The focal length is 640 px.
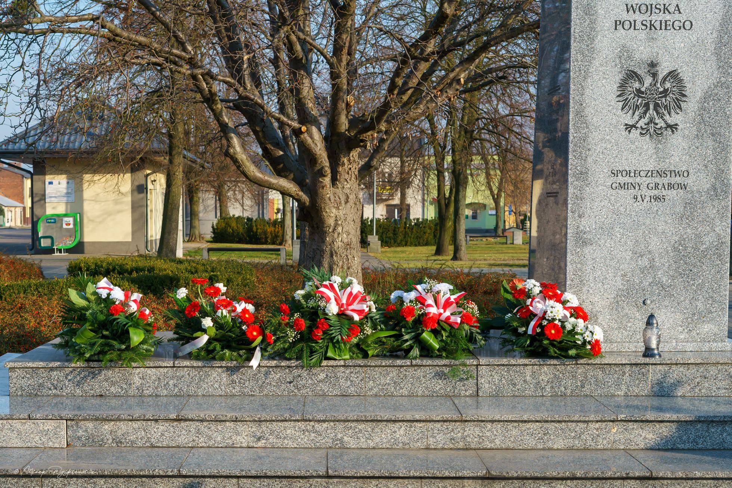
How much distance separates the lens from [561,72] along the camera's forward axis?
6195mm

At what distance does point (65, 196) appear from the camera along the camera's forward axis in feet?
78.9

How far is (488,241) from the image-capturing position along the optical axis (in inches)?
1795

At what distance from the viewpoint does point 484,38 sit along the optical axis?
47.7ft

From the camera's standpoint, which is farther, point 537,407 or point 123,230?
point 123,230

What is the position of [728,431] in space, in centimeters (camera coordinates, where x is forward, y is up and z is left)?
(489, -144, -278)

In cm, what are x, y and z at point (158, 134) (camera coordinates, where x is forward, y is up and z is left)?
(1755, 302, 572)

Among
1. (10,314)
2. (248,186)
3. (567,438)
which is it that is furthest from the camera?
(248,186)

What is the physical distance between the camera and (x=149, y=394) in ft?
17.5

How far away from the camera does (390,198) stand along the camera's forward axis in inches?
1900

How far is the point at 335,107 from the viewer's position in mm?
9555

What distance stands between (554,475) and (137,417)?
306 centimetres

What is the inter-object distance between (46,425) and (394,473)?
2.68 meters

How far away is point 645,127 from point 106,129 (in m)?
14.1

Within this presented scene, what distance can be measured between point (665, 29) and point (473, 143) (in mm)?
17256

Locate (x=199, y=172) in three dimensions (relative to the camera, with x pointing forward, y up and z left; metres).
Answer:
(28.88, 3.24, 7.56)

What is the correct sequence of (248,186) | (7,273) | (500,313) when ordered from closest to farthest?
(500,313)
(7,273)
(248,186)

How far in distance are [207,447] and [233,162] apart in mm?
4975

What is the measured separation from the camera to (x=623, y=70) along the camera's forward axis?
6.05 metres

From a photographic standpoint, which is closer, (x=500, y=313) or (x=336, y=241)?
(x=500, y=313)

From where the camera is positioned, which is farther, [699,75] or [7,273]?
[7,273]

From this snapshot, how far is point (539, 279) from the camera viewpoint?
6.69 meters

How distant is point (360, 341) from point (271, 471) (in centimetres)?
146
